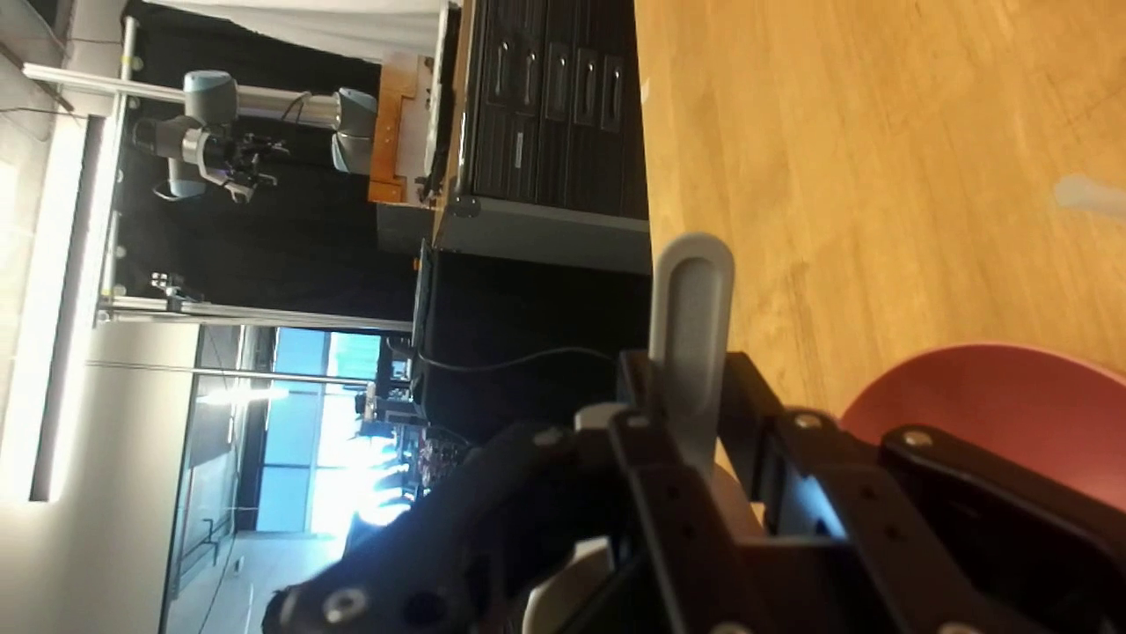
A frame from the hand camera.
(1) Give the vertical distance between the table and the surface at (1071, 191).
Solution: 0 millimetres
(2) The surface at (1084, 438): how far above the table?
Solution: 28 millimetres
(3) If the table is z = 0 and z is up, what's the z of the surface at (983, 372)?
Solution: 58 millimetres
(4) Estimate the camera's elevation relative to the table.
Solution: 244 millimetres
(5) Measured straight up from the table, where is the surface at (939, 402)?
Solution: 57 millimetres
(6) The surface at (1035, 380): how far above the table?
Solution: 50 millimetres
